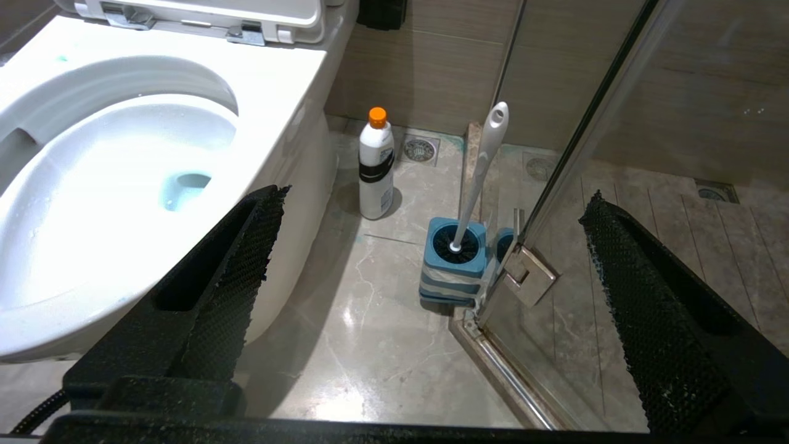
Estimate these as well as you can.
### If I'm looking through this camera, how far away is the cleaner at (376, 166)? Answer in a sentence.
The depth of the cleaner at (376, 166) is 76.1 centimetres.

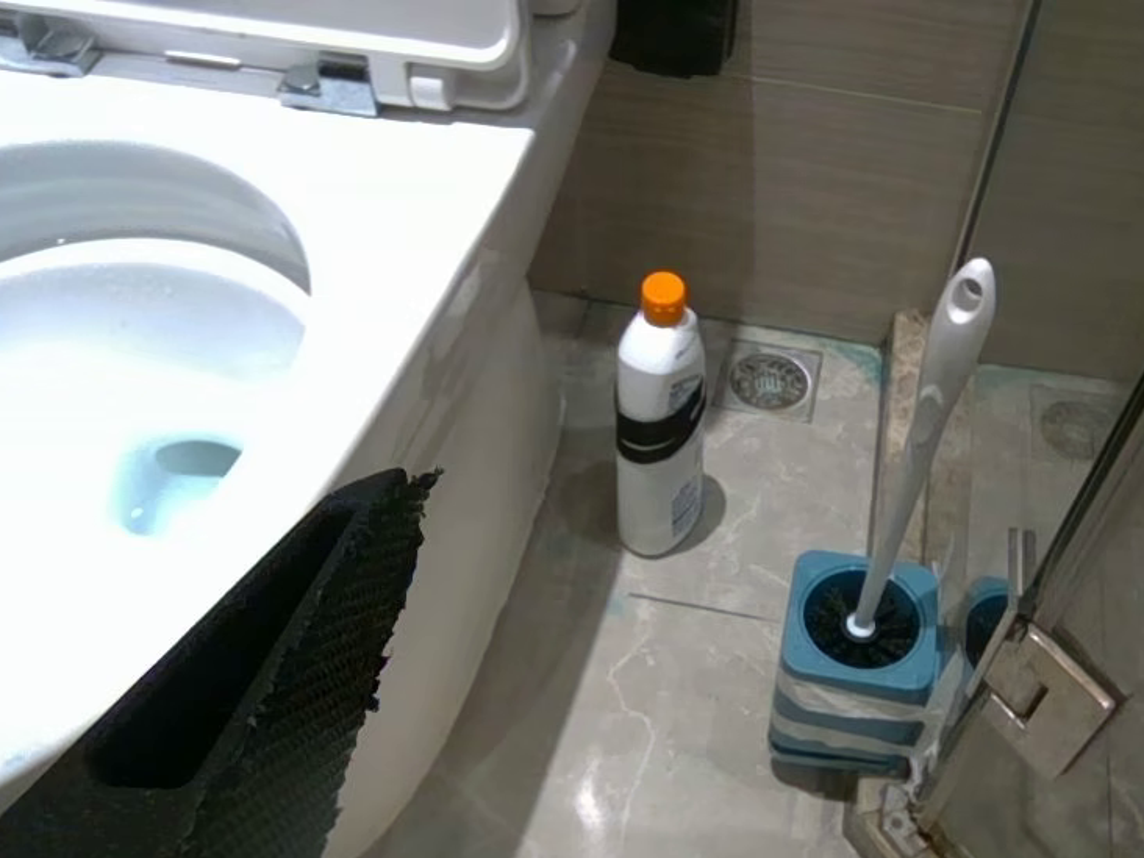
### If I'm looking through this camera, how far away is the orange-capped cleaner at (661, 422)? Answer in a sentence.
The depth of the orange-capped cleaner at (661, 422) is 76.1 centimetres.

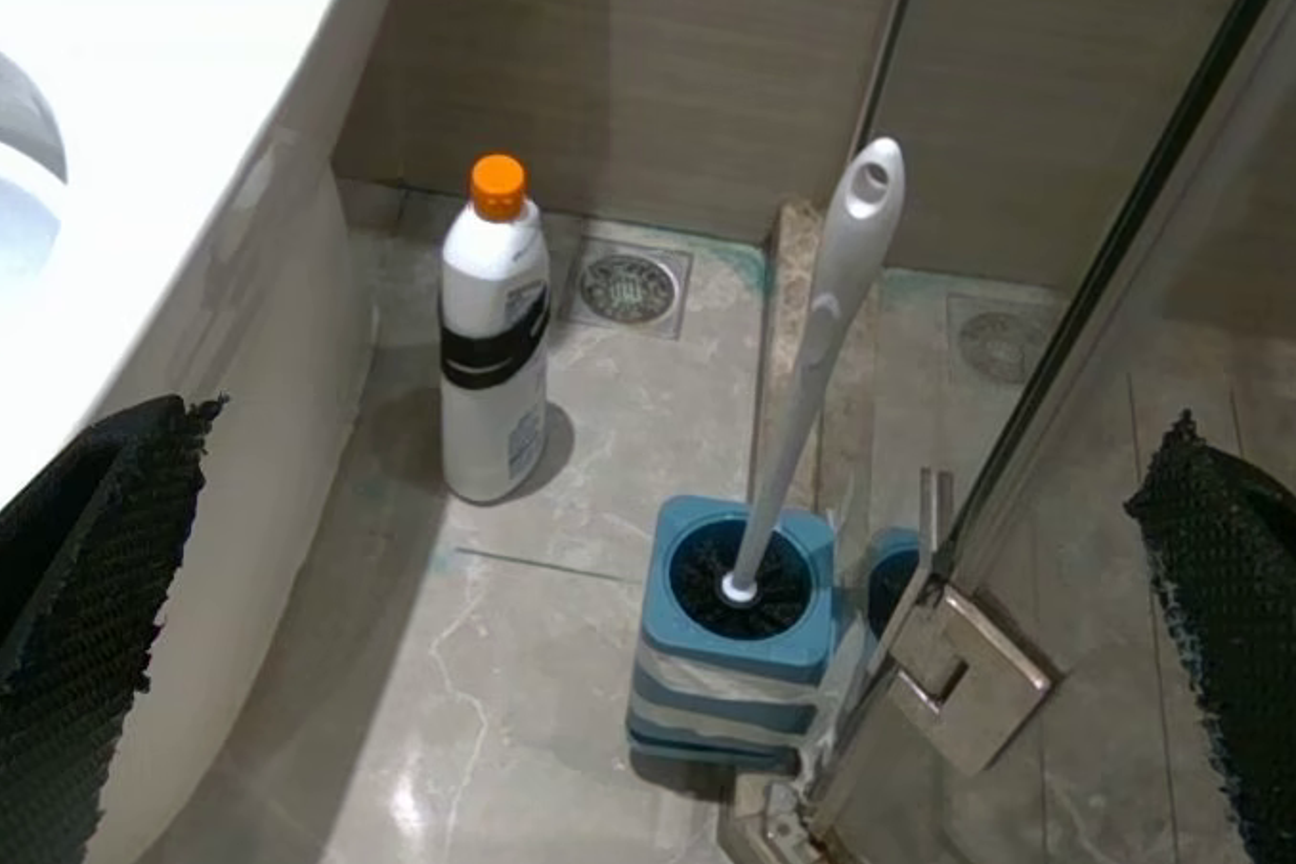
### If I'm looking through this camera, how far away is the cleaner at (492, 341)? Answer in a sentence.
The depth of the cleaner at (492, 341) is 76.4 centimetres.

